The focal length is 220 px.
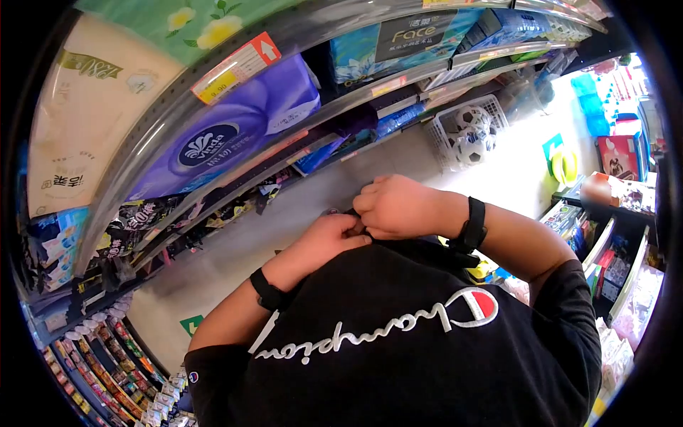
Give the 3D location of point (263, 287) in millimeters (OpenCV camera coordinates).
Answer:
(-106, 115, 272)

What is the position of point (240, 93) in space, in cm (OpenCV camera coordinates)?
(-11.7, -12.9, 21.0)

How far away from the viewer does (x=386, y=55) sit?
0.33 metres

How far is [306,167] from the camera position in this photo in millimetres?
830

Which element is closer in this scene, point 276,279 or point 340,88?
point 276,279

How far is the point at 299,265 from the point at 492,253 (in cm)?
26.8

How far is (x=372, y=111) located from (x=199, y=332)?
777 millimetres

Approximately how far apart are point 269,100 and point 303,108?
0.11 m

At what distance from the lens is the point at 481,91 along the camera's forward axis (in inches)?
40.94

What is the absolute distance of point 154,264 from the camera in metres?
1.18

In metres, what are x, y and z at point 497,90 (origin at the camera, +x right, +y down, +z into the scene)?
(1.052, -0.762, 1.026)

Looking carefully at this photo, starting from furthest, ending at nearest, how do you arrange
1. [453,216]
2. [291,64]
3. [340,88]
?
[340,88] > [453,216] > [291,64]

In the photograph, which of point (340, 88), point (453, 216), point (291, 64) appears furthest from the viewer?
point (340, 88)

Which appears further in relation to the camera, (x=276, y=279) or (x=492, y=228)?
(x=276, y=279)

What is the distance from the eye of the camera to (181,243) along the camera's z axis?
1.20 m

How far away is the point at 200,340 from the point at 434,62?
2.379ft

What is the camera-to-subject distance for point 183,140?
22.6cm

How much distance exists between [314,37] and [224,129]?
18.9cm

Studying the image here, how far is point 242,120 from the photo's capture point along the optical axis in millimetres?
289

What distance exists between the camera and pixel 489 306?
137mm

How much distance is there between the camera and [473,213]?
0.797ft

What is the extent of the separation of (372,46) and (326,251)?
33.2 centimetres
